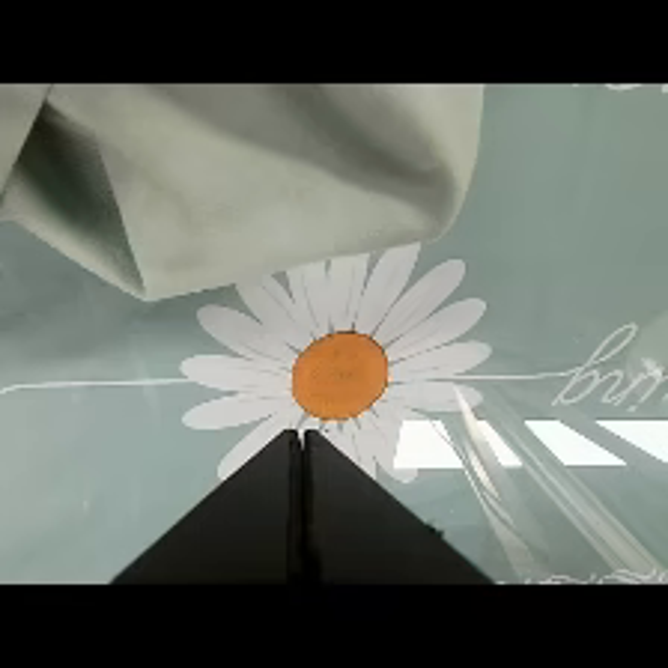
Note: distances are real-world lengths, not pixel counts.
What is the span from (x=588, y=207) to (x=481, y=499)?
12.9cm

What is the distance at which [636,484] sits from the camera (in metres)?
0.32

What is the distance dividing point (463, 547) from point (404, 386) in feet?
0.30

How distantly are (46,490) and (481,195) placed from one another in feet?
0.62

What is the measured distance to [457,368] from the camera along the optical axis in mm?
277

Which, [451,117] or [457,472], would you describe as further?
[457,472]

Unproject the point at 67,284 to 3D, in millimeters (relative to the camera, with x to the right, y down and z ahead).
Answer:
(-79, -20, 231)

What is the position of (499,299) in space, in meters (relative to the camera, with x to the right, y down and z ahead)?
(0.071, -0.017, 0.268)

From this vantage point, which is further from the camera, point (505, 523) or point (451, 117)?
point (505, 523)

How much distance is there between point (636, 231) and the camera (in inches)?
10.58

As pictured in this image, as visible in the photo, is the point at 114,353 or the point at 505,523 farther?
the point at 505,523

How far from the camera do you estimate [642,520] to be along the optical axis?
13.12 inches

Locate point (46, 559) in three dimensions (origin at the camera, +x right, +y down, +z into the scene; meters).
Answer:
(-0.101, 0.082, 0.273)

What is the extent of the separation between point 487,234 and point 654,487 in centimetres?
15.7

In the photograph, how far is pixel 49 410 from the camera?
248 millimetres

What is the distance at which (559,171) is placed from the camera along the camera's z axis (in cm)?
25.2

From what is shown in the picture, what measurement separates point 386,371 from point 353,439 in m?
0.03

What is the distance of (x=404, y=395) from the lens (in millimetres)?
277

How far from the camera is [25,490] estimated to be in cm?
25.9

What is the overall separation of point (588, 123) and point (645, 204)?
0.04 m

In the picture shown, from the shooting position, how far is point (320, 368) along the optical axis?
263 millimetres
